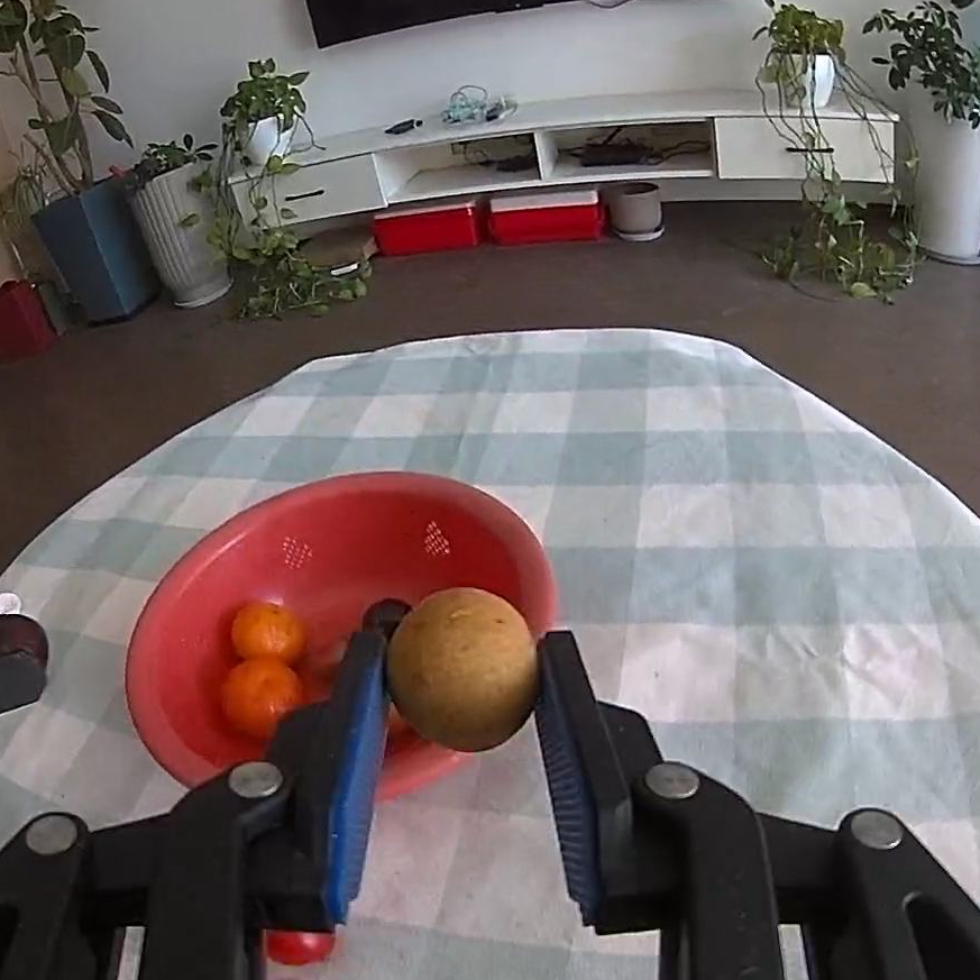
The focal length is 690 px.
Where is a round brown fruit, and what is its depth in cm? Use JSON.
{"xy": [463, 684], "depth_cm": 10.8}
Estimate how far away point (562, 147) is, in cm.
195.1
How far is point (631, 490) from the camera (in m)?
0.402
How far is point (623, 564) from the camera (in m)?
0.357
